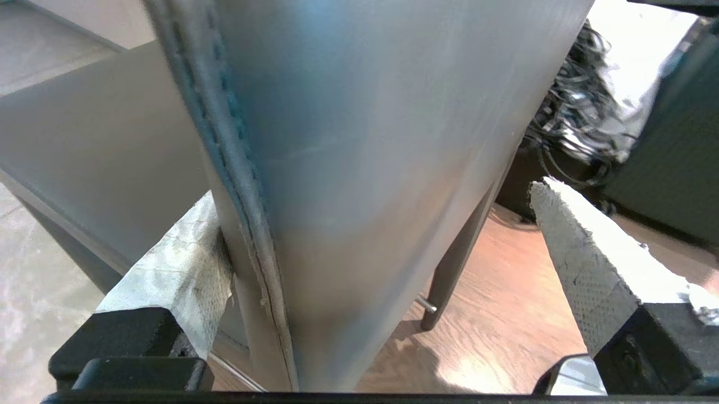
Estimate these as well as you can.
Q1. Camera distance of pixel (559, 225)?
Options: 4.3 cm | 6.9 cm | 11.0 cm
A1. 11.0 cm

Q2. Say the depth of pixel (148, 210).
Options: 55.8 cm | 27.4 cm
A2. 27.4 cm

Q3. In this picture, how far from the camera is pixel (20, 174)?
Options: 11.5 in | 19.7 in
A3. 11.5 in

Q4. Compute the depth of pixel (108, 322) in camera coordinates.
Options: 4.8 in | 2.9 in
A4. 2.9 in

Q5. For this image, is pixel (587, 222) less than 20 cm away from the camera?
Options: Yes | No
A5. Yes

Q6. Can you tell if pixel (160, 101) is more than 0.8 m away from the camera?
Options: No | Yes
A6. No

